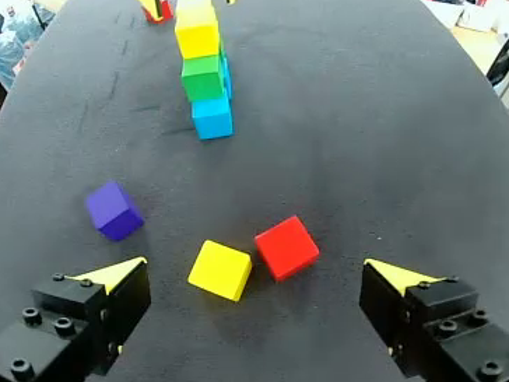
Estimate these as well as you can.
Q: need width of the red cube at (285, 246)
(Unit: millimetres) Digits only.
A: 33
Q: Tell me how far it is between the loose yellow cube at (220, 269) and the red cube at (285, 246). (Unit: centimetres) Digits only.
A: 4.3
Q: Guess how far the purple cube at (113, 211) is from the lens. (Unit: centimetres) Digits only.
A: 19.6
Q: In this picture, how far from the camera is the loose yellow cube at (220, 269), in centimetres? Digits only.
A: 17.2
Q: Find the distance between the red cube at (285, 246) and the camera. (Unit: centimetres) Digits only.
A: 17.8
